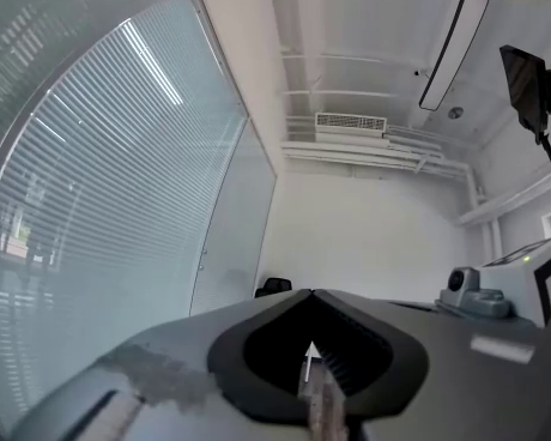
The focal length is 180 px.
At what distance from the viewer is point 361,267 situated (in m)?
2.25

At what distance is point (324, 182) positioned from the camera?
2.60 m

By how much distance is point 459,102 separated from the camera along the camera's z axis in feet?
4.26

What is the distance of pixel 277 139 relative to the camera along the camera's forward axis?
219.8 centimetres

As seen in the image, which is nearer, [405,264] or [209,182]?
[209,182]

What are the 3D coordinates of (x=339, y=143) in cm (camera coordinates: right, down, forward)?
(83.5, -102.0, 213.8)

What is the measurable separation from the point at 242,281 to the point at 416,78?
311.0 cm

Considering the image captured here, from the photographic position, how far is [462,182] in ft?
7.22

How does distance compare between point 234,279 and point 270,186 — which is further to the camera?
point 270,186

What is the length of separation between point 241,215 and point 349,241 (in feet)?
4.94

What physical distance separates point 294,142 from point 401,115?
162.1 centimetres

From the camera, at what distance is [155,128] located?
702 mm

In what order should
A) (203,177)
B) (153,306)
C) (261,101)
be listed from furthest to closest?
1. (261,101)
2. (203,177)
3. (153,306)

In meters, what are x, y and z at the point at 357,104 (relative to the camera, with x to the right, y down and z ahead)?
(1.086, -1.568, 1.975)

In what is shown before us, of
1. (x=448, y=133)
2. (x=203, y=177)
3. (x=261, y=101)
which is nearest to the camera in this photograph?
(x=203, y=177)

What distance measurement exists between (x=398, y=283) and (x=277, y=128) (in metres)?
2.64

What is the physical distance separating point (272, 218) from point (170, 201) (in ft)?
5.55

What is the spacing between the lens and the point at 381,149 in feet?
6.63

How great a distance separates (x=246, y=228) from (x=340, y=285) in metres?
1.44

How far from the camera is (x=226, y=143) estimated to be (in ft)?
4.18

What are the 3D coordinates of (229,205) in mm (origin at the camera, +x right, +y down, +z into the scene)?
(-378, -118, 1480)

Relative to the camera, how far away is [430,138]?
191.2 centimetres

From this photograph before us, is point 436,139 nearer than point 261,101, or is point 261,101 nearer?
point 261,101
